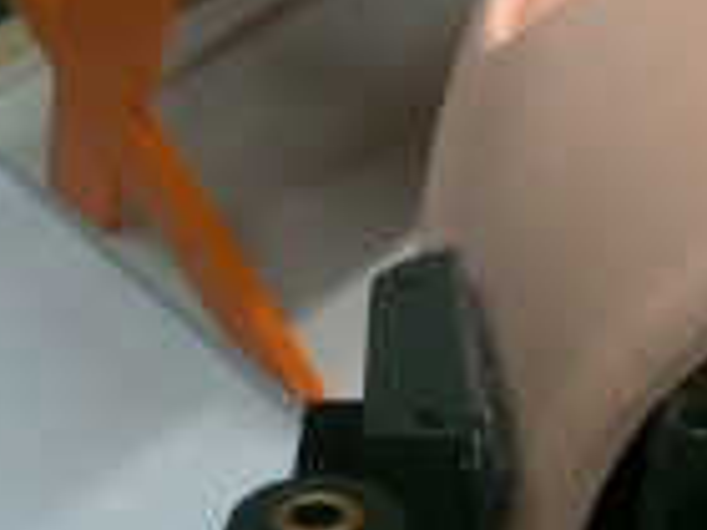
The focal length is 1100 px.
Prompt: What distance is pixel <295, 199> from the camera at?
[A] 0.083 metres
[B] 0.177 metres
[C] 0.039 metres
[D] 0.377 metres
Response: [D] 0.377 metres

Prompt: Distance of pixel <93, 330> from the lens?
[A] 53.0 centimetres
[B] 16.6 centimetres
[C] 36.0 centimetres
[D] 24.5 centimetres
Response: [C] 36.0 centimetres

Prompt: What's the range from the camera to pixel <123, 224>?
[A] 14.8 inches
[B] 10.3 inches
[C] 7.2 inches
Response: [A] 14.8 inches

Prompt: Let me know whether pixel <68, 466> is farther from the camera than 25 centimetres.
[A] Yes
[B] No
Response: [A] Yes

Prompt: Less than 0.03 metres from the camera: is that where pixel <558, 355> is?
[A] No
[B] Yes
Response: [A] No

